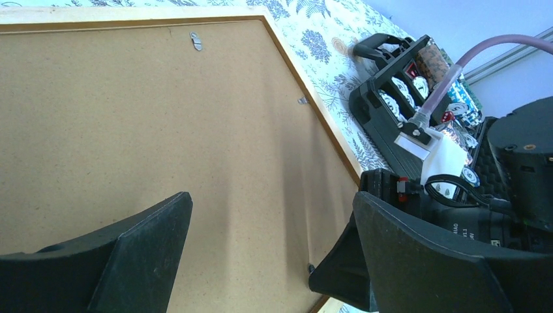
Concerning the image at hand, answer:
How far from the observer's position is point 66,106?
0.21 meters

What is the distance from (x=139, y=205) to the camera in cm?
21.3

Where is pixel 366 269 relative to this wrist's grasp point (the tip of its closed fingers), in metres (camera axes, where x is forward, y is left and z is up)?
(0.061, -0.069, -0.064)

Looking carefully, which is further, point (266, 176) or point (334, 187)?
point (334, 187)

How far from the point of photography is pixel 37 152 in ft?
0.62

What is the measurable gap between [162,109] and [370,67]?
1.265ft

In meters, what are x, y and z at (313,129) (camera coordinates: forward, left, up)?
(0.351, -0.045, 0.038)

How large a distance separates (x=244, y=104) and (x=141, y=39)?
0.380 feet

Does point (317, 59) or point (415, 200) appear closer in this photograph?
point (415, 200)

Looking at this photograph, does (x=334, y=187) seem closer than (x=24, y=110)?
No

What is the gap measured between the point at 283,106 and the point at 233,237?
0.17 meters

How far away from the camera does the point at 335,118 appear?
1.278 feet

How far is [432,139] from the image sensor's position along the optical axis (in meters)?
0.24

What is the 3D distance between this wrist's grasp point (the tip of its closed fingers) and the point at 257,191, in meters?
0.13

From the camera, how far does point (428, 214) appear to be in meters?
0.21

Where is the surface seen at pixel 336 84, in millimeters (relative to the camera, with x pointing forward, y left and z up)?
(421, -87, 113)

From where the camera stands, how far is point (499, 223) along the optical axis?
17.9 cm

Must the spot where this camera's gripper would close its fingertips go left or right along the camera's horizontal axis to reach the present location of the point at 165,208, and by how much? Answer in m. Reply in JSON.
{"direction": "left", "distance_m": 0.044}

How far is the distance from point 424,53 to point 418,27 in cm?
24.4

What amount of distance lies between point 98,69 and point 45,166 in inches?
3.58

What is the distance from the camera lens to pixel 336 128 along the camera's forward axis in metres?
0.37

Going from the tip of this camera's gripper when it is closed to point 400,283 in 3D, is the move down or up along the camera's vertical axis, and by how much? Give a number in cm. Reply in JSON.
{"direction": "down", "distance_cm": 2.4}

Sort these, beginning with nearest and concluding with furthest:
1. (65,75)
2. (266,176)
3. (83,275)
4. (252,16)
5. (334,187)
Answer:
(83,275) < (65,75) < (266,176) < (334,187) < (252,16)

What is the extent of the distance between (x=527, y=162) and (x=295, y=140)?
0.718ft

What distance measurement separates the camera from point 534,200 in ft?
0.47

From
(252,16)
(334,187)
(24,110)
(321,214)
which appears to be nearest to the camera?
(24,110)

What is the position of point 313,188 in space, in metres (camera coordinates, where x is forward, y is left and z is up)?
(0.317, -0.041, -0.033)
